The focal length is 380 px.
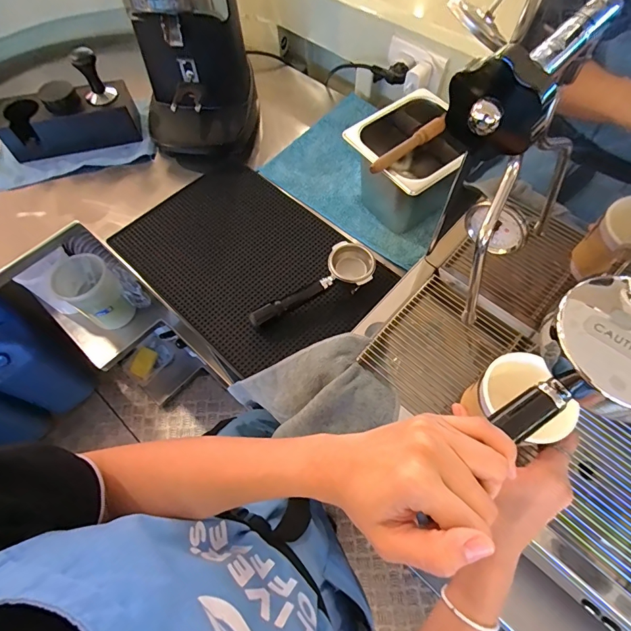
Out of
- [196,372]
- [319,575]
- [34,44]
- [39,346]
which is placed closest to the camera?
[319,575]

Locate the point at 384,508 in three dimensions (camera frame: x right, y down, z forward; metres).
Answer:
(0.041, 0.113, 0.224)

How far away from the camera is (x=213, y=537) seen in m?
0.33

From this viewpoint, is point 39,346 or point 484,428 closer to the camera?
point 484,428

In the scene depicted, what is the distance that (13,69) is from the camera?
2.832 ft

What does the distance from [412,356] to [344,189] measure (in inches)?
15.27

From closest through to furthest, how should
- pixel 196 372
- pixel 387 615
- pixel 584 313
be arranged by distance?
1. pixel 584 313
2. pixel 387 615
3. pixel 196 372

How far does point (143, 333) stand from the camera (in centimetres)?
104.0

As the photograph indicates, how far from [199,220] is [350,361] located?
19.26 inches

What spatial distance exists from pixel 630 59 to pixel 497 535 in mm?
629

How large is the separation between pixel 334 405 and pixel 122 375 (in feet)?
3.89

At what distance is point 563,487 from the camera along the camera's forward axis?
1.050ft

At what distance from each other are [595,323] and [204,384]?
131.0 centimetres

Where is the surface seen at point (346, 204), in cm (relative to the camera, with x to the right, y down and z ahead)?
(5.6, -20.4, 70.2)

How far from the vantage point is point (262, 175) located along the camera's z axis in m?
0.74

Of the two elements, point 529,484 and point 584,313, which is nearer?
point 584,313

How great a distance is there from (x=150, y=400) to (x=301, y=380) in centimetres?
112.0

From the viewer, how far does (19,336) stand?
3.694 feet

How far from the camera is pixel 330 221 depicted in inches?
27.19

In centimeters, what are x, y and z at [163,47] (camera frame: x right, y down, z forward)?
(-25.8, -45.4, 64.8)

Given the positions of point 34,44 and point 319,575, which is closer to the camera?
point 319,575

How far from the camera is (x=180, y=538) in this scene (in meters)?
0.30

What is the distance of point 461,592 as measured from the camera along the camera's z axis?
1.065 ft
